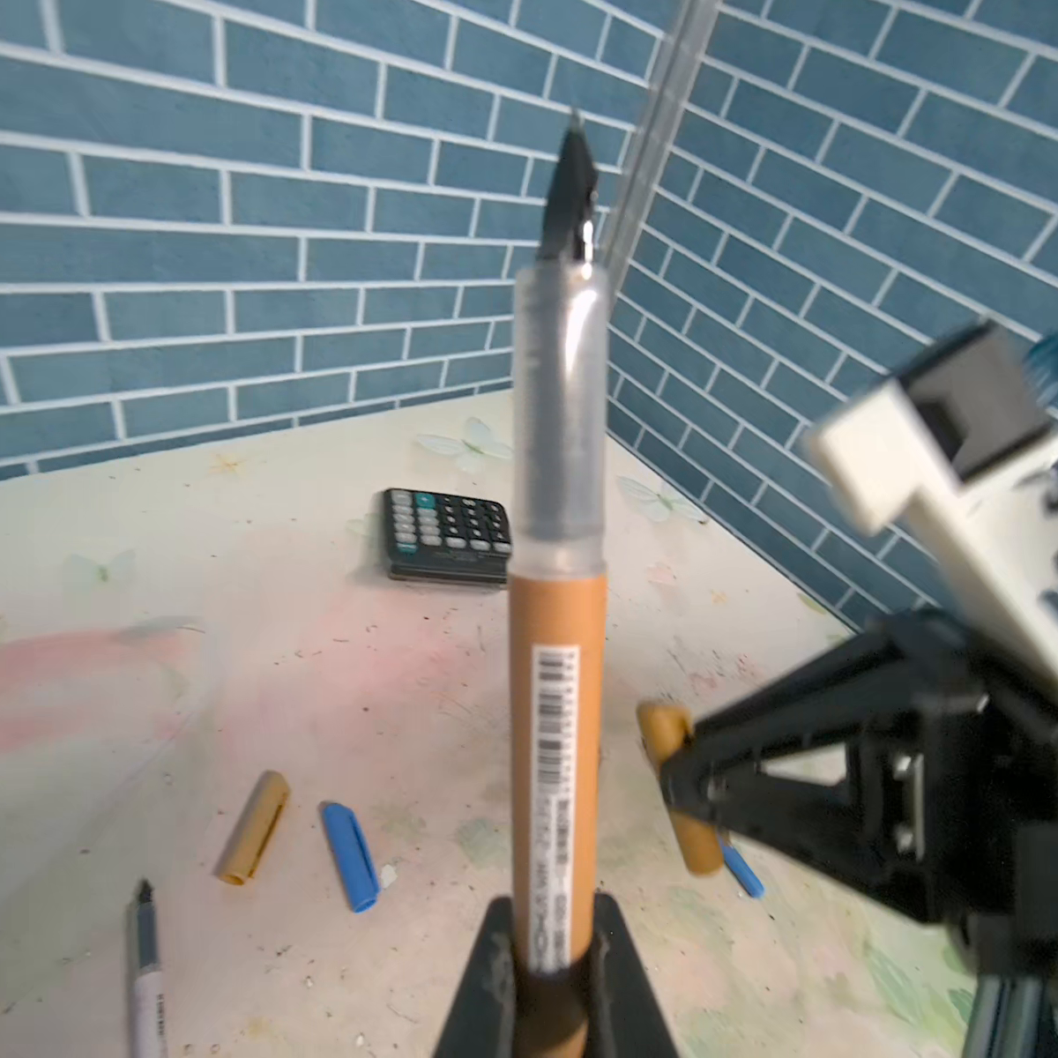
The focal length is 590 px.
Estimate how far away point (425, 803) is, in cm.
37.8
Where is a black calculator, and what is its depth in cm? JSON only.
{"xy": [443, 534], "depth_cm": 52.3}
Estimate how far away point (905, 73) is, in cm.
54.1
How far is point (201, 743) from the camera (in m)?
0.36
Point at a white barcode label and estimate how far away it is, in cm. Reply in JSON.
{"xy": [555, 663], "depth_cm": 7.0}
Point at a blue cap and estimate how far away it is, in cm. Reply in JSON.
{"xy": [344, 831], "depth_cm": 34.2}
